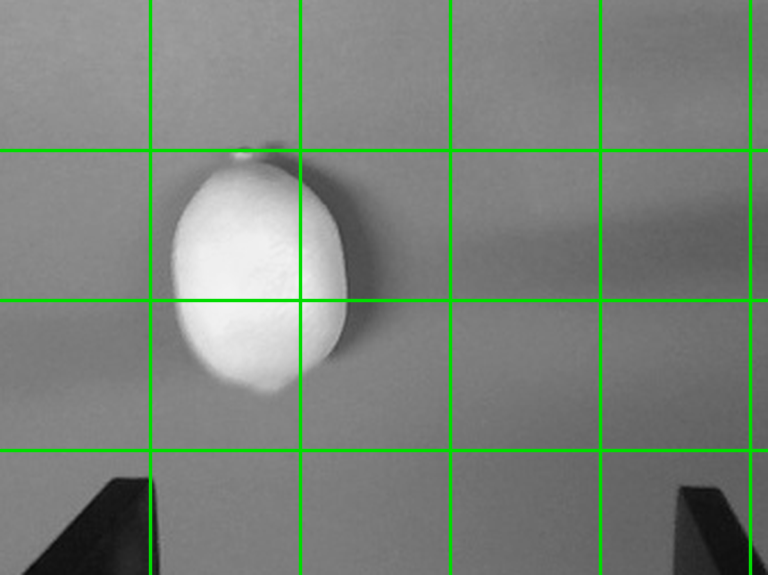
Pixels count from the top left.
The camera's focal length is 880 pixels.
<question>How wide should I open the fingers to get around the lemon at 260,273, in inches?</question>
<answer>Around 3.0 inches, I'd say.</answer>
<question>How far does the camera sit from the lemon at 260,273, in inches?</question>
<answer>It's about 12.4 inches away.</answer>
